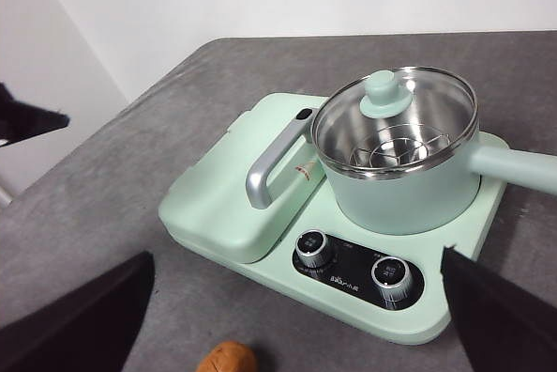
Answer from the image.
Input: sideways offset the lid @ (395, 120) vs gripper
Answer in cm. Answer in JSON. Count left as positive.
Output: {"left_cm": -9.2}
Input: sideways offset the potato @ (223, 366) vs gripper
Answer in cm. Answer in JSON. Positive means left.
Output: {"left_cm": 6.6}
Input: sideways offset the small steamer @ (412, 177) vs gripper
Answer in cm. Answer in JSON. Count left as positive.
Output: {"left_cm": -9.7}
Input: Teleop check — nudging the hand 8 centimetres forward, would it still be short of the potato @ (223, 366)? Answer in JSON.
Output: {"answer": true}
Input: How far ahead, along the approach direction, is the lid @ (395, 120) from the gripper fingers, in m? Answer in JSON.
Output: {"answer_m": 0.280}
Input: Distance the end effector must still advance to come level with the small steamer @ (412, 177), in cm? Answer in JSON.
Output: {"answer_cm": 22.6}
